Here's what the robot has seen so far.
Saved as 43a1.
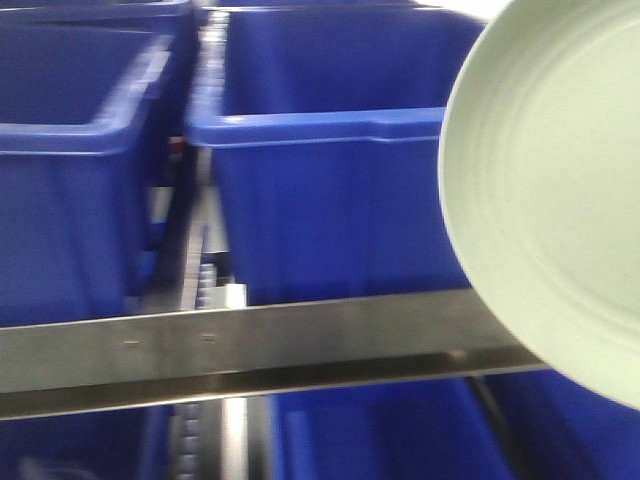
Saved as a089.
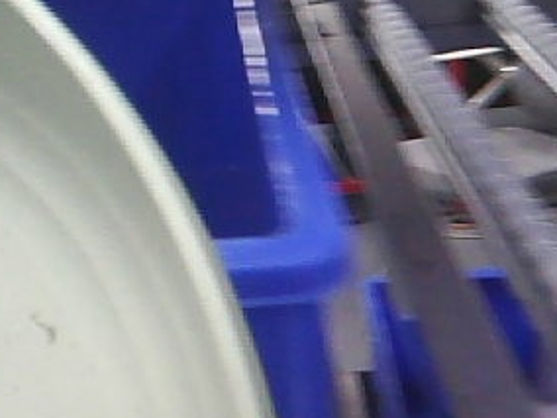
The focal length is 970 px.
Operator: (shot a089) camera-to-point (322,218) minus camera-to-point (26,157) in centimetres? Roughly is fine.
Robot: 15
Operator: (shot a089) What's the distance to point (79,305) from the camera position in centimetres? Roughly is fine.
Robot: 16
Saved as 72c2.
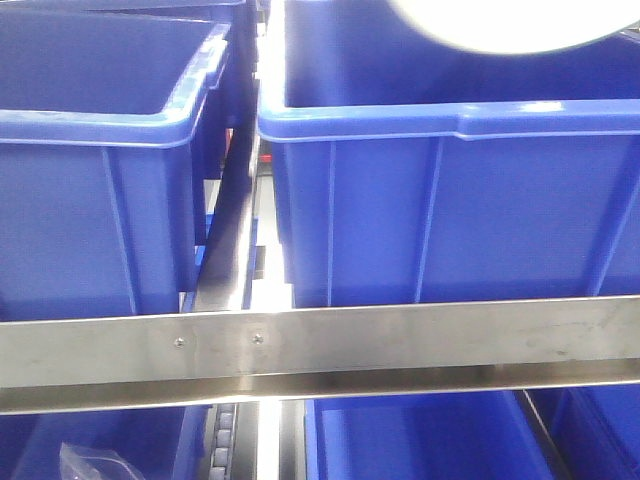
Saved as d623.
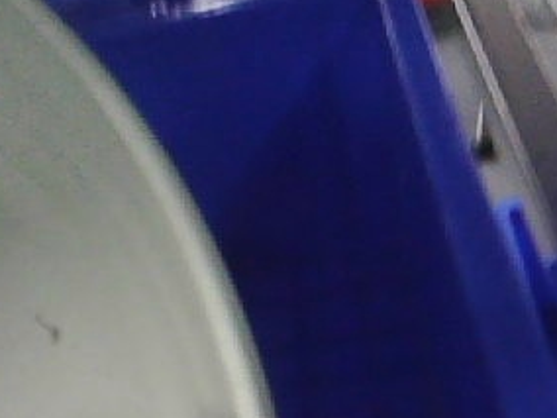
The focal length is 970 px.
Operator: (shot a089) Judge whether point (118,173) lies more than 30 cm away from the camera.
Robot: No.
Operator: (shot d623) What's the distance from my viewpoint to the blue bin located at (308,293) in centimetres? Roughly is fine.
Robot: 56
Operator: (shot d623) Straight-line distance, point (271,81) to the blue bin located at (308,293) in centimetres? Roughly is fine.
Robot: 13
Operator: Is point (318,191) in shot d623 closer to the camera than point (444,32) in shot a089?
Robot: Yes.
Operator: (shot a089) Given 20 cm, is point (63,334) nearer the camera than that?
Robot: Yes.
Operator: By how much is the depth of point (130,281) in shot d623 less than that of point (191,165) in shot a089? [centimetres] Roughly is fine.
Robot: 74
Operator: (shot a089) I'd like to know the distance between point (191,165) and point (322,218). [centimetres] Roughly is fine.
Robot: 58
